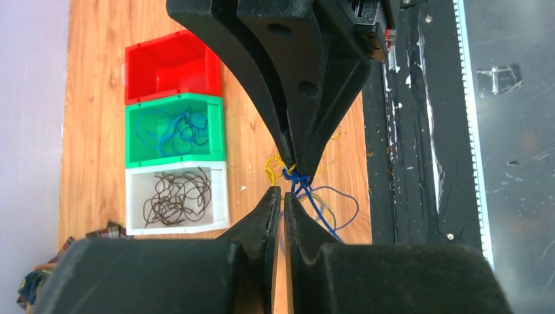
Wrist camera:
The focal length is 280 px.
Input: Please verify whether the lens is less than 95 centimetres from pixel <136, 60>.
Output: Yes
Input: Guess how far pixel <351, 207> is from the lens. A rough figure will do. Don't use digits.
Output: Forty-seven centimetres
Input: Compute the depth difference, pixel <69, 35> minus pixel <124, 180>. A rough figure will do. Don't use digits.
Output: Nine centimetres
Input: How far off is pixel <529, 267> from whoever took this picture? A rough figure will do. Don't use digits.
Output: Thirty-nine centimetres
